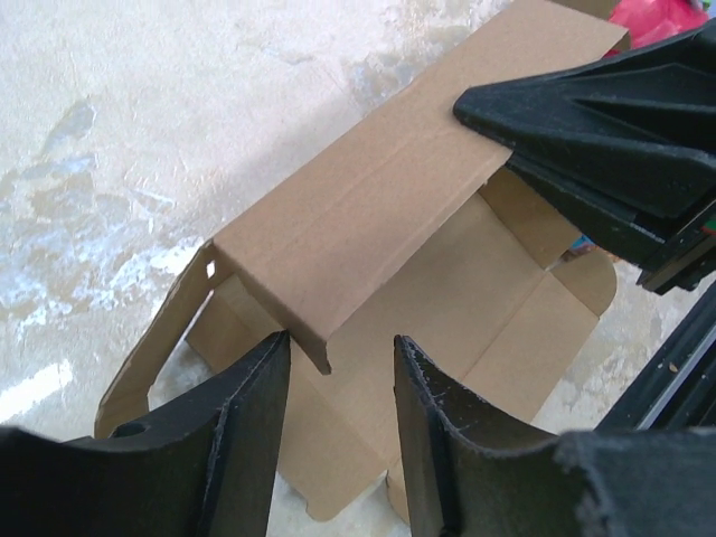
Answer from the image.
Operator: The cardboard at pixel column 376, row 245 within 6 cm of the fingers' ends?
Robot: Yes.
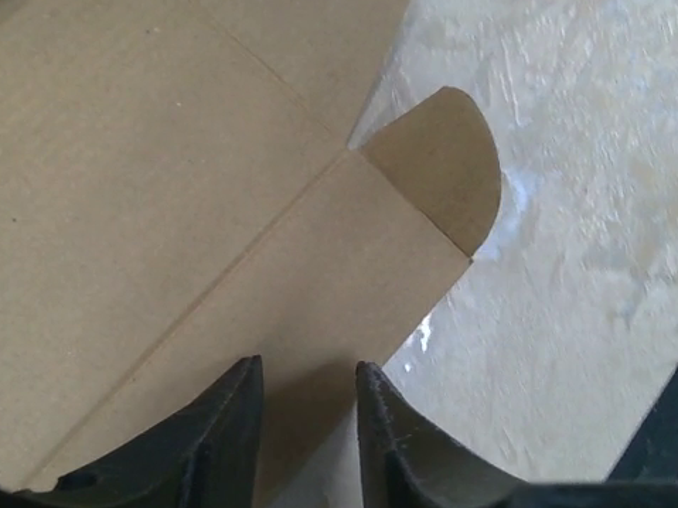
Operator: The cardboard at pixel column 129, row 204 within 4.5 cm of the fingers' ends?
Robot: No.
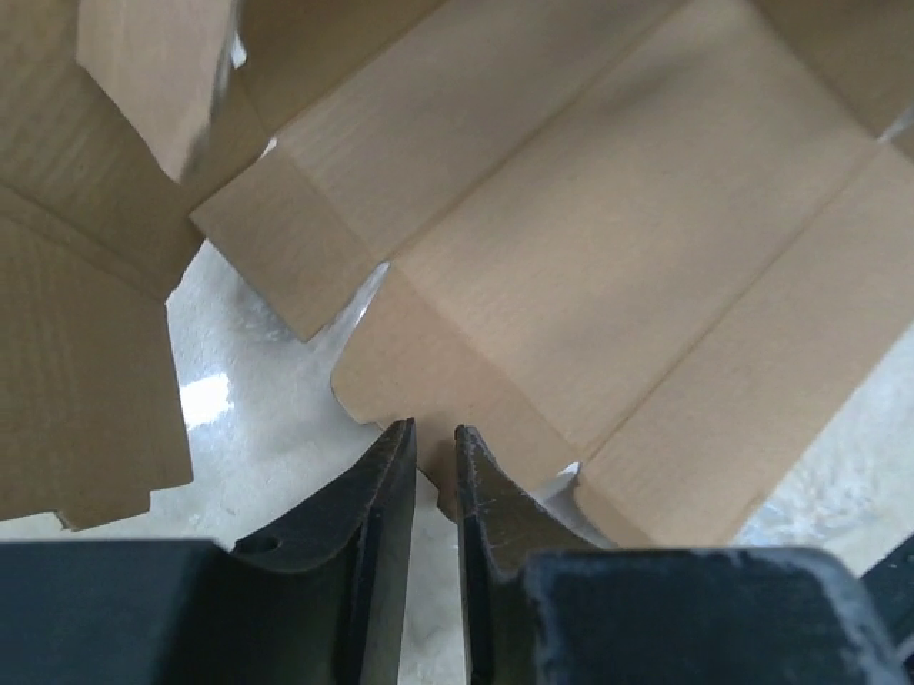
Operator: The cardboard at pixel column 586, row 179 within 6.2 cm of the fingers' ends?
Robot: No.
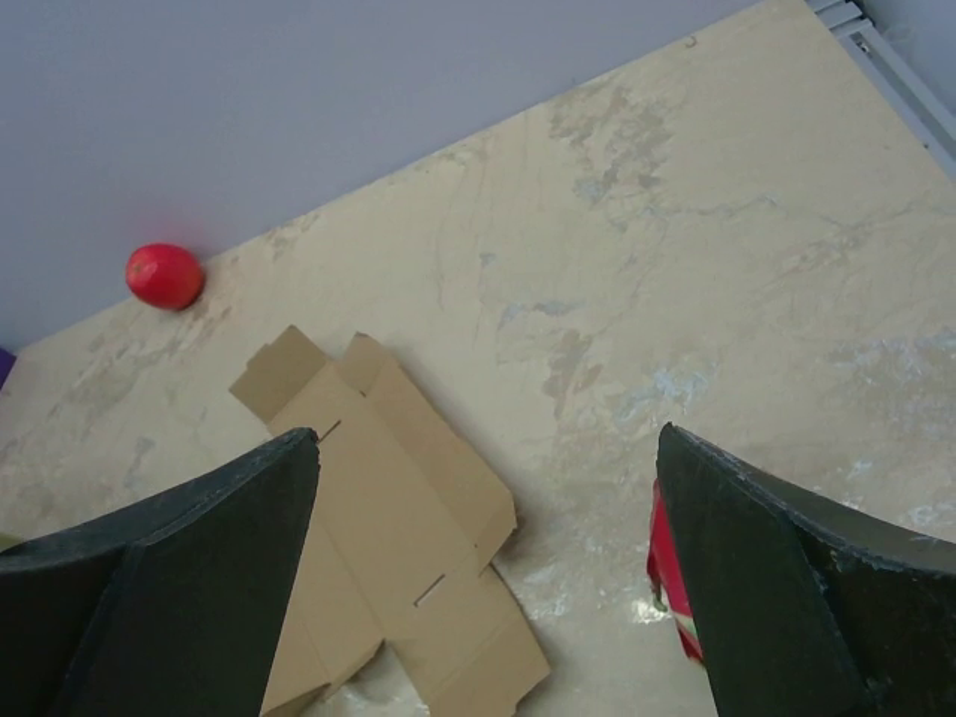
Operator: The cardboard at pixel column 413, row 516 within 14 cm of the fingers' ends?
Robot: No.
